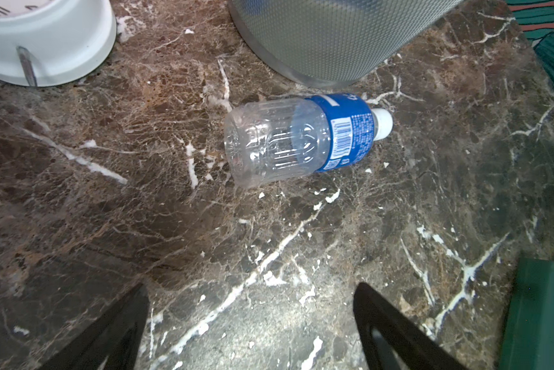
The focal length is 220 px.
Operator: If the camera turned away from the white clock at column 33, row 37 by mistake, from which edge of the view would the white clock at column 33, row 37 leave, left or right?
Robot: Left
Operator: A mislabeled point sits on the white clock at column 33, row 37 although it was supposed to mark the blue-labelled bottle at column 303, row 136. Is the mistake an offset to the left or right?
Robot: Left
